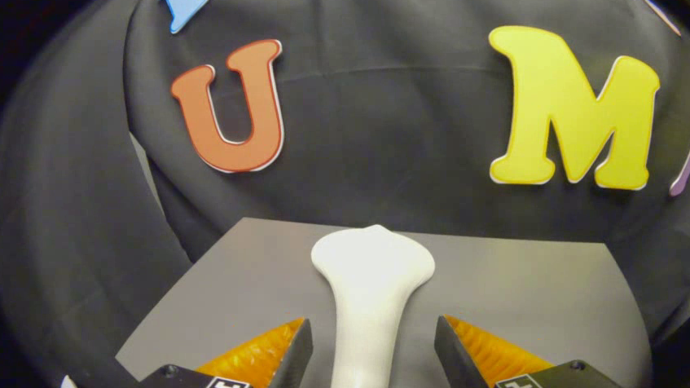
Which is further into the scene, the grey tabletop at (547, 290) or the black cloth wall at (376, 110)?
black cloth wall

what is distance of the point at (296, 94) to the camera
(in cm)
38.5

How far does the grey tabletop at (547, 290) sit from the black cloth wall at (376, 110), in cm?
33.6

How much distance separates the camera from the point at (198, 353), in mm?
139

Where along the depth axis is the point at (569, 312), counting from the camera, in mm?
124

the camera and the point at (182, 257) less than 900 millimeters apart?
yes

